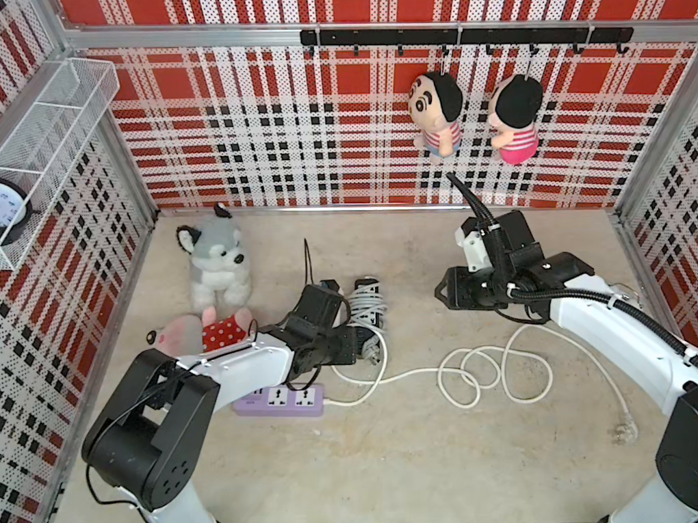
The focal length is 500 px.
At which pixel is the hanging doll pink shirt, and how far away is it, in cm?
(512, 126), 98.3 cm
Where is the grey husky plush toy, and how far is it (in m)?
(220, 280), 0.997 m
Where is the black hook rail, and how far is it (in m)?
(534, 36), 0.899 m
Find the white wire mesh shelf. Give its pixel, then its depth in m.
(63, 106), 0.802 m
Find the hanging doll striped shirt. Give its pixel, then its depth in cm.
(435, 99), 92.8 cm
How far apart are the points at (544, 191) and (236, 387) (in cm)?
95.2
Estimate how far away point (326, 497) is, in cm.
82.6
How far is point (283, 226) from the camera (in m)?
1.212
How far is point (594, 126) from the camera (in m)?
1.103
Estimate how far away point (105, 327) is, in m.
1.080
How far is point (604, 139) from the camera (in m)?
1.133
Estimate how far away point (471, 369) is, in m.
0.956
